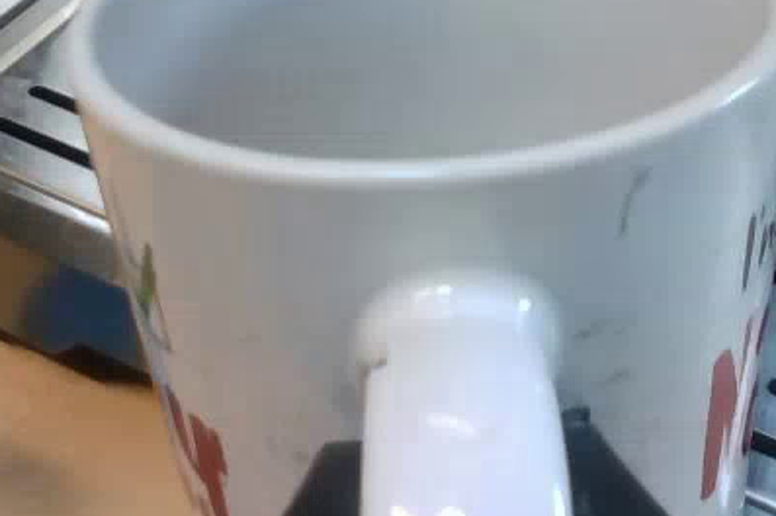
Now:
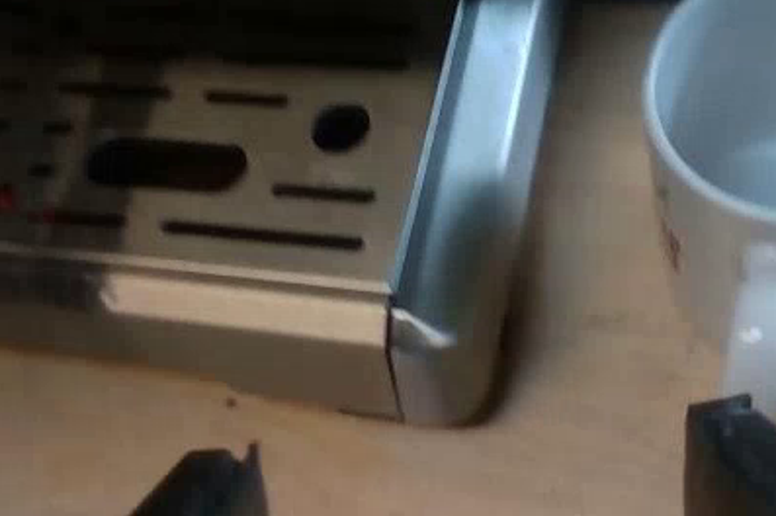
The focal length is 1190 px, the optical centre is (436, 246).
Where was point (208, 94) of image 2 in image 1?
hidden
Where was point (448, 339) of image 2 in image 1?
out of view
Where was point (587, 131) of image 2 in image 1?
out of view
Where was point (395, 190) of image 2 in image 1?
out of view
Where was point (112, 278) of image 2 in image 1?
hidden
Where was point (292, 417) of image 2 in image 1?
out of view
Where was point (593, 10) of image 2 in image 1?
out of view
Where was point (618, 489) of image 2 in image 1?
out of view
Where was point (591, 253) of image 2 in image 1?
out of view
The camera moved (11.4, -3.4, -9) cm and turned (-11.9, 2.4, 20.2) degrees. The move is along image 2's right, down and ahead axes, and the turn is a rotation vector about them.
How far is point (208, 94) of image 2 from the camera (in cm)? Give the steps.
Match in image 1: hidden, so can't triangulate
Depth ~ 39.4 cm
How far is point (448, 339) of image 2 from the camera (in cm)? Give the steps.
Match in image 1: out of view, so can't triangulate
Depth ~ 34.2 cm
